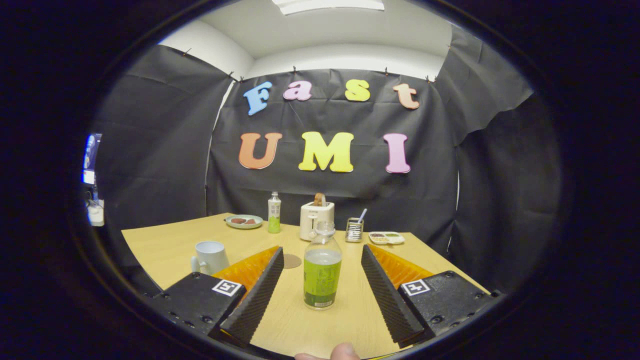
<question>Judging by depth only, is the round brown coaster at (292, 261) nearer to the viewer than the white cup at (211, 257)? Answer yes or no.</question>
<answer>no</answer>
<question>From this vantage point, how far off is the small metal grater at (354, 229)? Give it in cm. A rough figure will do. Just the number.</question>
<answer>68</answer>
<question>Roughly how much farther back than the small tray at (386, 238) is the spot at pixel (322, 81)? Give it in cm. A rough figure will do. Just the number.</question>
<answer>42</answer>
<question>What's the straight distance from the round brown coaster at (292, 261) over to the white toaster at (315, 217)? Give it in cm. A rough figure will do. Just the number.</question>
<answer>25</answer>
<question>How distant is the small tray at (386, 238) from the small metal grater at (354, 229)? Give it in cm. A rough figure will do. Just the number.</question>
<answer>15</answer>
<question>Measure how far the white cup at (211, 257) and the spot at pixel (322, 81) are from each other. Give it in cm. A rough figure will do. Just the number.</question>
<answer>140</answer>
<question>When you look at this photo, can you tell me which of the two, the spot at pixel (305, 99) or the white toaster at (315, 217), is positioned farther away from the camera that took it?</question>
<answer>spot at pixel (305, 99)</answer>
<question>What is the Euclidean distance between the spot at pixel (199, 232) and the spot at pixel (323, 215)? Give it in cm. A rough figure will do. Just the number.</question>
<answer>57</answer>
